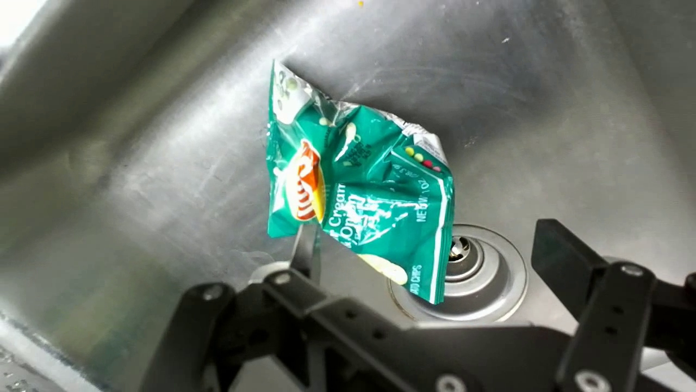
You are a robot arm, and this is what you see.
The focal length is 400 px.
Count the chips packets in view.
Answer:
There is one chips packet.
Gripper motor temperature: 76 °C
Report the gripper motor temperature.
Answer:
76 °C
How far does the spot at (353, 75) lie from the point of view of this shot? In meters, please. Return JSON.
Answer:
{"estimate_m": 0.26}
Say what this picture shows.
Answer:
A crumpled green chips packet lies in a metal sink beside the drain, with a black gripper in the foreground.
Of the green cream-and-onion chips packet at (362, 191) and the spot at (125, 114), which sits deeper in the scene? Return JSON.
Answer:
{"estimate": "spot at (125, 114)"}
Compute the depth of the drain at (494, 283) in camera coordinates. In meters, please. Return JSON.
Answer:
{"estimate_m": 0.34}
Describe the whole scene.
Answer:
The camera looks down into a stainless steel sink with a round drain. A crumpled green packet of cream and onion chips lies partly over the drain's edge. Black gripper parts extend into view from the bottom and right.
